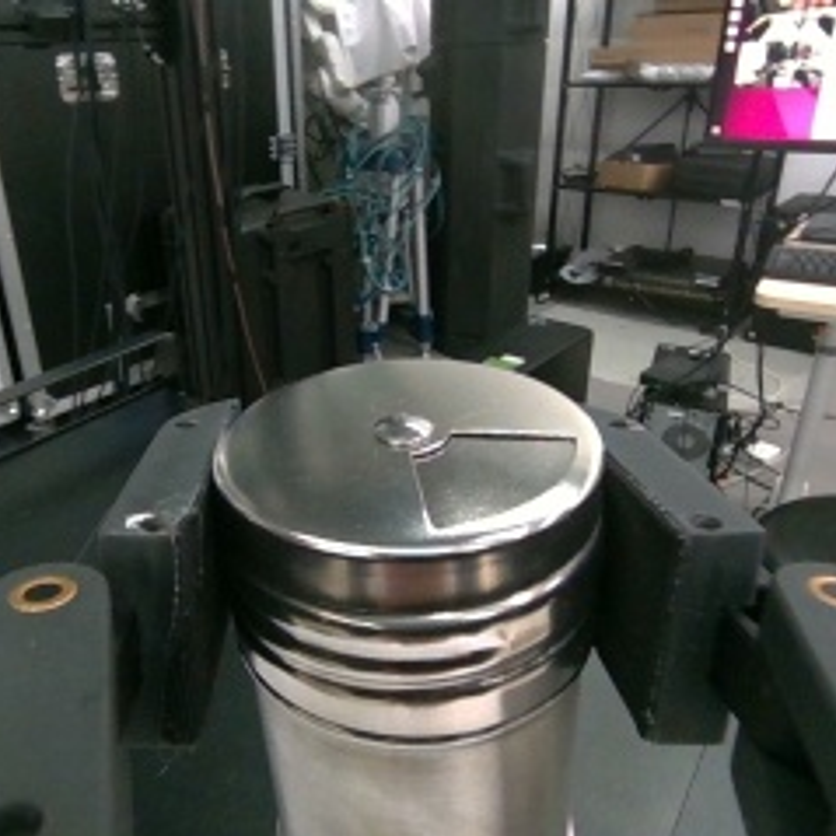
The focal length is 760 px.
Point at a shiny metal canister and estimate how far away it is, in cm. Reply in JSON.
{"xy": [411, 470], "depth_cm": 8.0}
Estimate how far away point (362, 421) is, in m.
0.09
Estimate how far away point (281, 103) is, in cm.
232.4
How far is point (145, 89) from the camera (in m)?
1.86
